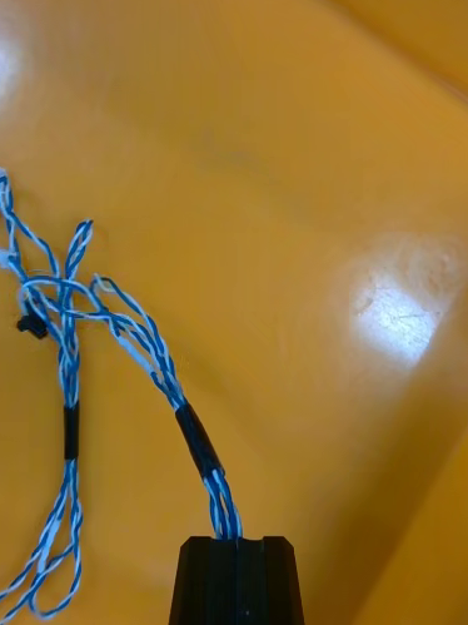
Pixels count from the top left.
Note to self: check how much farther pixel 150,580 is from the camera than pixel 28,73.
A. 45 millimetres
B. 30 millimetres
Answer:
B.
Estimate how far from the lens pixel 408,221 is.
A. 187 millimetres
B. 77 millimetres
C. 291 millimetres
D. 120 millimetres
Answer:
A.
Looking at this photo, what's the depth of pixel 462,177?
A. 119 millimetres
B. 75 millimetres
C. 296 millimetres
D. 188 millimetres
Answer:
D.
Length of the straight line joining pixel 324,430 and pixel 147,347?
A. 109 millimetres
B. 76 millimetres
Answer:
B.
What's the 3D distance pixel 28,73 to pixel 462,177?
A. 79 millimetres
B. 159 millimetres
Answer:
B.
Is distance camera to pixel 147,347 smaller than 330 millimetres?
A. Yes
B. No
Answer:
A.
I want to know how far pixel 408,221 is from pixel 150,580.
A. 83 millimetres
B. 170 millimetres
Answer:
B.
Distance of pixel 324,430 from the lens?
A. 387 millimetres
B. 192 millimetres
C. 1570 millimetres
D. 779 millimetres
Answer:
B.
